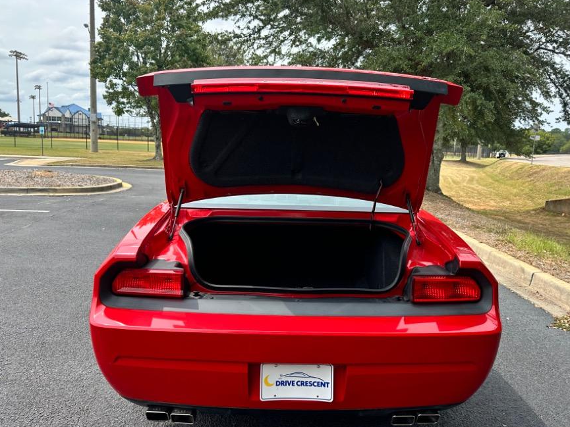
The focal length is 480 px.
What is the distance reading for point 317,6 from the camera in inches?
463

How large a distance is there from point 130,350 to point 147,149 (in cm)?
4392

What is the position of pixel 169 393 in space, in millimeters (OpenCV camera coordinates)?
(-459, 712, 1934)

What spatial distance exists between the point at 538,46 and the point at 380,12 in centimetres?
474

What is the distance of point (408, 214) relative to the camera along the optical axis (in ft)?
9.01

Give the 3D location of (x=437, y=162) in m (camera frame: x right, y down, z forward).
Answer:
(4.59, -1.53, 14.44)

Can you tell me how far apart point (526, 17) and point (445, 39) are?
3.87 metres

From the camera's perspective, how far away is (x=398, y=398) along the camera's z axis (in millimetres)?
1953

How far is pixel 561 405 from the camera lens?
2.73m

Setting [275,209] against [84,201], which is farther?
[84,201]

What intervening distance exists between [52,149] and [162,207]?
34289 millimetres

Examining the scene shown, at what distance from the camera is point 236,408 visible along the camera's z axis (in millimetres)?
1928

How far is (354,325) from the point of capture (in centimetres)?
193

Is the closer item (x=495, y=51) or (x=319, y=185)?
(x=319, y=185)

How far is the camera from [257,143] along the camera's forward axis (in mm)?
2527

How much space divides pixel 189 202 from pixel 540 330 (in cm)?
297

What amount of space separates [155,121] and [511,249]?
917 inches

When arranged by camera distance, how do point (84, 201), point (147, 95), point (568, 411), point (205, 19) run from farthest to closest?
point (205, 19), point (84, 201), point (568, 411), point (147, 95)

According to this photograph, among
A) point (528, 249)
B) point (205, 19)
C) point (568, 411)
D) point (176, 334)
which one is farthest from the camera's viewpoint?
point (205, 19)

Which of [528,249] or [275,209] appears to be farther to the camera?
[528,249]

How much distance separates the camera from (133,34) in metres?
21.9

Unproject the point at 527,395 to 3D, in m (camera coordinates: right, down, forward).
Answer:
(1.42, 1.06, 2.83)

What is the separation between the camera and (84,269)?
17.0 feet
